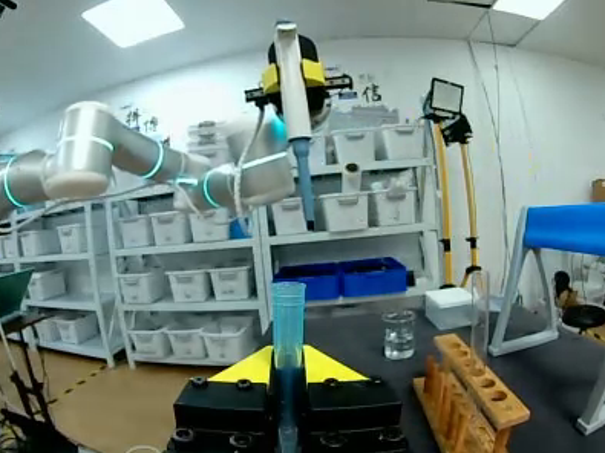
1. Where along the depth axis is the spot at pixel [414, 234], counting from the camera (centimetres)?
250.5 centimetres
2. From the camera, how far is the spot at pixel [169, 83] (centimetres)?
265.9 centimetres
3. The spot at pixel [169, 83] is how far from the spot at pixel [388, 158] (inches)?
83.3 inches
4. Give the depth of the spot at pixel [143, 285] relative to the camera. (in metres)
2.122 metres
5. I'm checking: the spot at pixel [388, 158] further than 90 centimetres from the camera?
Yes
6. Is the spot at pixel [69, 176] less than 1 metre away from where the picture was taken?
Yes
